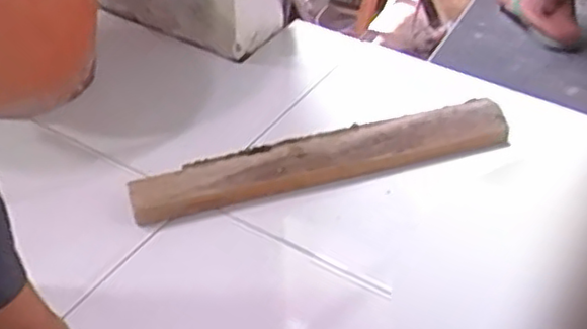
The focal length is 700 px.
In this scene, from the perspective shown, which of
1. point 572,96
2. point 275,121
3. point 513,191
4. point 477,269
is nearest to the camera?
point 477,269

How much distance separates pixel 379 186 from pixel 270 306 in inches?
8.08

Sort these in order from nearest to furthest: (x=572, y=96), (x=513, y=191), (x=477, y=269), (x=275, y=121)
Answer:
(x=477, y=269) → (x=513, y=191) → (x=275, y=121) → (x=572, y=96)

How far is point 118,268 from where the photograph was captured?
0.706 metres

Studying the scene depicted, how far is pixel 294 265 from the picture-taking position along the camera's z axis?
0.706m

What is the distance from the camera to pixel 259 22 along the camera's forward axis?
3.318ft

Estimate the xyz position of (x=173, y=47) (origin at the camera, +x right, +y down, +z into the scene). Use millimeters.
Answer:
(-176, -173, 1036)

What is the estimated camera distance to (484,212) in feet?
2.662

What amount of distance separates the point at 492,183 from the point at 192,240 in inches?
14.17

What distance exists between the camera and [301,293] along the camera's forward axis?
2.230ft

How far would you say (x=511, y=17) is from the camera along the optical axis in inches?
57.99

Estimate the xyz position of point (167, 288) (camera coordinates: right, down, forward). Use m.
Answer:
(-0.123, 0.121, 0.689)

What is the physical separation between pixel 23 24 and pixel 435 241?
1.784 feet

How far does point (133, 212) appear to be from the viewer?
2.490ft

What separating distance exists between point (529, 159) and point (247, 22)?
433mm

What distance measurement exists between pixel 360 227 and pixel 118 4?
52.7cm

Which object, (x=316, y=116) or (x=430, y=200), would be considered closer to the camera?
(x=430, y=200)

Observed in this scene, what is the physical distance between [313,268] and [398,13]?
139.5 centimetres

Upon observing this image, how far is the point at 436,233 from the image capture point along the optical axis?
786 millimetres

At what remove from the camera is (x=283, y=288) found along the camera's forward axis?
0.684m

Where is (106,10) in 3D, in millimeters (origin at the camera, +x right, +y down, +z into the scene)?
(-279, -230, 1057)

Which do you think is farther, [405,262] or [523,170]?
[523,170]
